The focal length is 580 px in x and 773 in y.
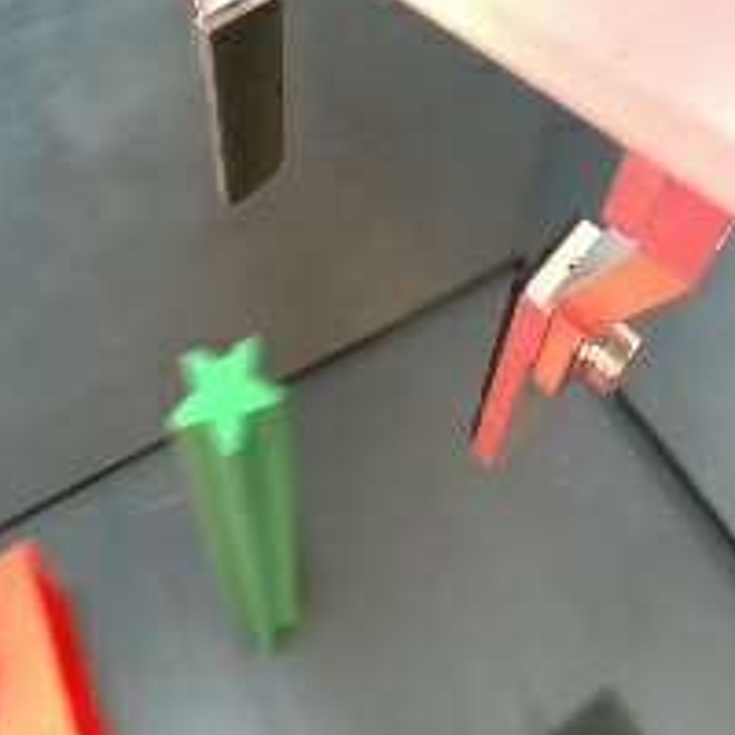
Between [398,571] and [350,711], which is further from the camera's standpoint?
[398,571]

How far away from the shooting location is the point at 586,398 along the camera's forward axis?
1.246 feet

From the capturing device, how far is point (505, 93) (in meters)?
0.408

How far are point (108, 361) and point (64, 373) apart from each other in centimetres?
2.4

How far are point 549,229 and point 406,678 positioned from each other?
25.5cm

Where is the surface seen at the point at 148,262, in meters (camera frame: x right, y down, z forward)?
(-0.125, -0.045, 0.323)

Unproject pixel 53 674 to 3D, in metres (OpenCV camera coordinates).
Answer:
(-0.133, 0.098, 0.229)

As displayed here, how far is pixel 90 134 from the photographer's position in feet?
1.001

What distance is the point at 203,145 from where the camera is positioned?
33.0 centimetres

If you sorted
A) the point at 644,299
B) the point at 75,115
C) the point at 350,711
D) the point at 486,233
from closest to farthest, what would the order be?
the point at 644,299 → the point at 350,711 → the point at 75,115 → the point at 486,233

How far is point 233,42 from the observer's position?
142 millimetres

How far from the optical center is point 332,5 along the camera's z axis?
35.3 cm

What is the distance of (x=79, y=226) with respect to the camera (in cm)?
30.6

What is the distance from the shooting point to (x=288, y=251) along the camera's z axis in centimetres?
35.6

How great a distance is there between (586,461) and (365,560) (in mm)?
144

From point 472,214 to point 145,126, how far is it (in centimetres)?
21.7

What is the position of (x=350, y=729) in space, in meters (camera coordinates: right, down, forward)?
(-0.008, 0.133, 0.275)

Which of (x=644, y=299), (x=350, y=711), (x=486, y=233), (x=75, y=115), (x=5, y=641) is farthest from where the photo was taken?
(x=486, y=233)

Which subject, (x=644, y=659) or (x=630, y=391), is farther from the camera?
(x=630, y=391)

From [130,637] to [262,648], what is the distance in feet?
0.228

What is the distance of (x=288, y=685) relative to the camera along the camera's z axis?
0.926 feet

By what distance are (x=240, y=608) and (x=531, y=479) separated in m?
0.181

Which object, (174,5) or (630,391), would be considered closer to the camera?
(174,5)
